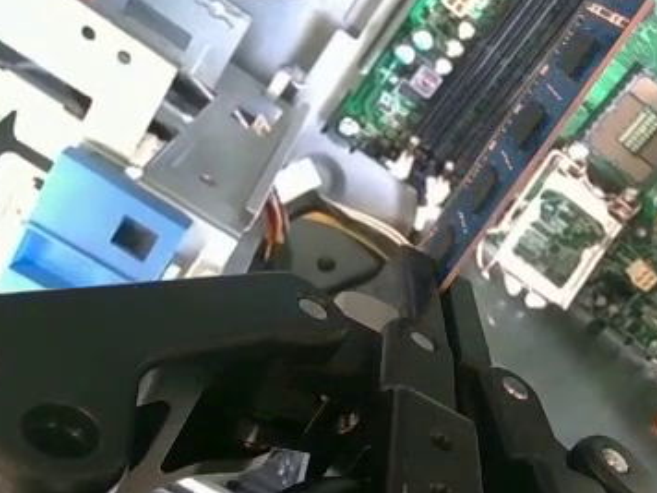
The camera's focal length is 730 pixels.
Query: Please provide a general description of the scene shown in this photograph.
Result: The photograph looks down into the opened interior of a computer, where green circuit boards, metal panels and several wires are visible. A black mechanical gripper occupies the lower part of the view, with its jaws at the end of a long circuit module. A bright blue part sits among the metal panels on the left.
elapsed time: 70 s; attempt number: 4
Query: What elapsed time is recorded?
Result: The recorded elapsed time is 70 s.
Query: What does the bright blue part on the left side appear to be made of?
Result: Molded plastic
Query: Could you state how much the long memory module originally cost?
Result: The original cost of the memory module cannot be determined from the photograph.
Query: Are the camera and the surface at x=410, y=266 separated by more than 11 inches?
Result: nope
